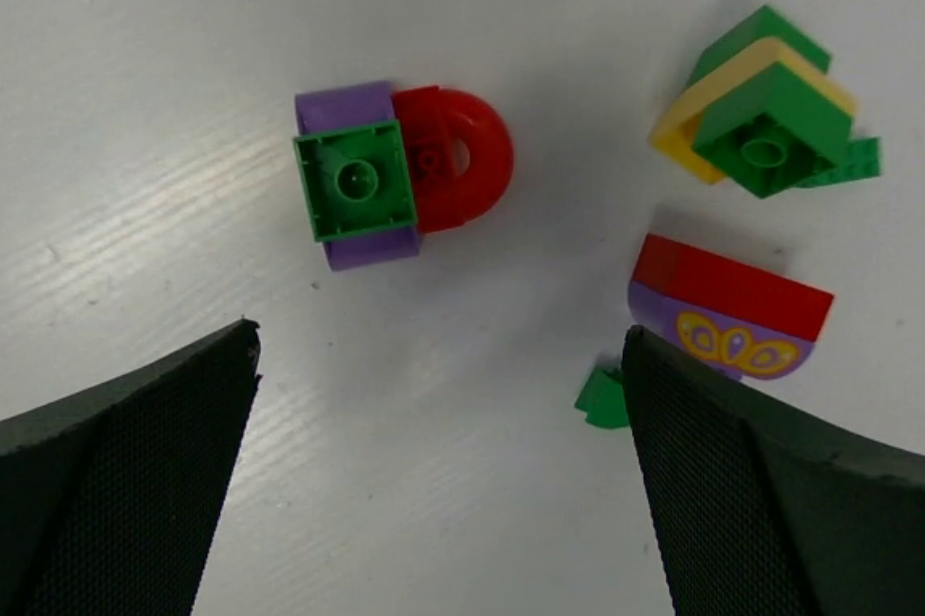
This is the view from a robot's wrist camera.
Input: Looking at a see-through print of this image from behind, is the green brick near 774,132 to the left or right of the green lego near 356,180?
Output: left
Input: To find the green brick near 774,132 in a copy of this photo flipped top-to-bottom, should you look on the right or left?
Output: right
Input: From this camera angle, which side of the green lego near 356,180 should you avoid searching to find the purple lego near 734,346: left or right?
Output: left
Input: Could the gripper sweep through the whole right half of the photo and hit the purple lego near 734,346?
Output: yes
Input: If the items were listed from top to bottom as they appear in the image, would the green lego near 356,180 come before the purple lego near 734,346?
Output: yes
